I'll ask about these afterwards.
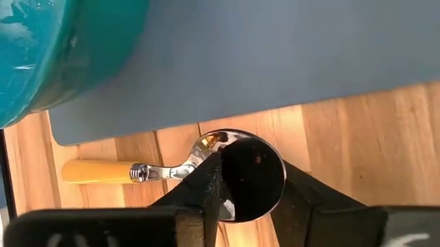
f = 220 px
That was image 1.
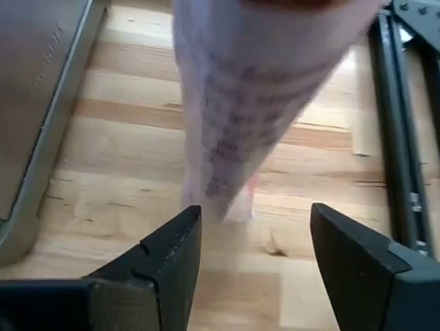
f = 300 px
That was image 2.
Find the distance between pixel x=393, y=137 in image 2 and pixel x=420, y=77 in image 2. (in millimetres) 79
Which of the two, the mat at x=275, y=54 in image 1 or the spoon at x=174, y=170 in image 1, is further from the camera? spoon
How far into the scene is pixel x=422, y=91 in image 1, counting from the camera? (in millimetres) 81
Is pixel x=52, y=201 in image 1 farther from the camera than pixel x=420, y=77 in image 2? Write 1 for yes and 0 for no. 0
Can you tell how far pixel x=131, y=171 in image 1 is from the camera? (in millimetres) 148
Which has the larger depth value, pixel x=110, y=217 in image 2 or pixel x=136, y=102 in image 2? pixel x=136, y=102 in image 2
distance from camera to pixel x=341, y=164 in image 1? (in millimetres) 97
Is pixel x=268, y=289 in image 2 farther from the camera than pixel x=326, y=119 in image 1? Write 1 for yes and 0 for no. 1
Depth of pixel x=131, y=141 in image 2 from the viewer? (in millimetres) 234
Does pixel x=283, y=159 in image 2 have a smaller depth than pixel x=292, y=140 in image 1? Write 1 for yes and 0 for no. 0
